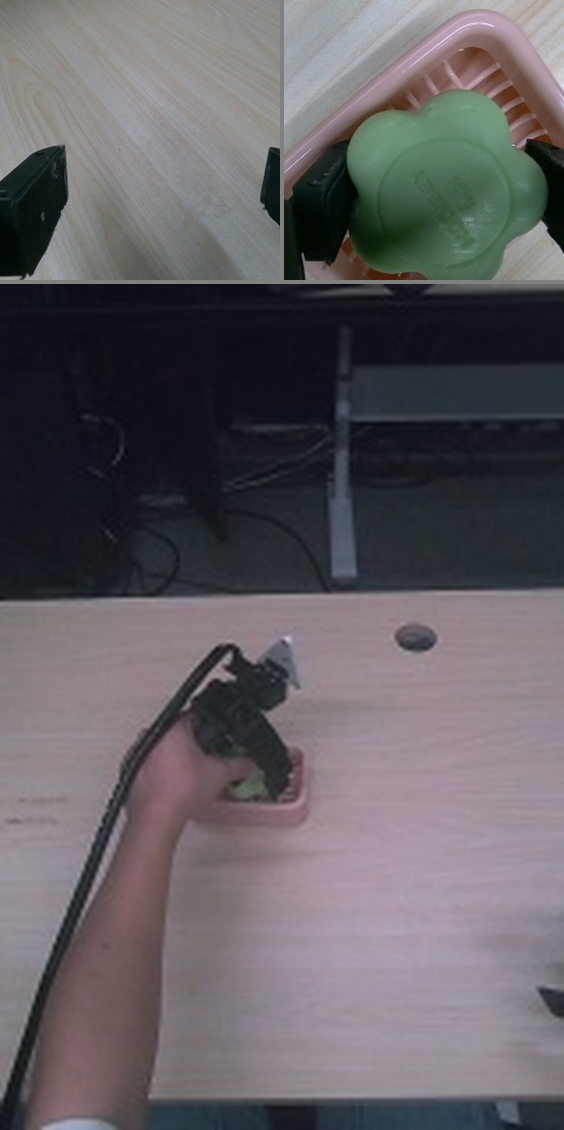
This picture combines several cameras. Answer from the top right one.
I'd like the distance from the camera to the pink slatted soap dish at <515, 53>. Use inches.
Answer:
Somewhere near 3.8 in.
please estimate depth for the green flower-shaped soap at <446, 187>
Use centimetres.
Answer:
Maybe 7.0 cm.
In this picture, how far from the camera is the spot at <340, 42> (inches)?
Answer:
I'd estimate 4.7 in.
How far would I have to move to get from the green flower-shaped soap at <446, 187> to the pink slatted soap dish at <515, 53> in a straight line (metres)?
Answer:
Straight line: 0.061 m.
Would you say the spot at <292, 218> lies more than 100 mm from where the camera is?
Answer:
No.
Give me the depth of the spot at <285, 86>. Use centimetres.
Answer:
11.9 cm.
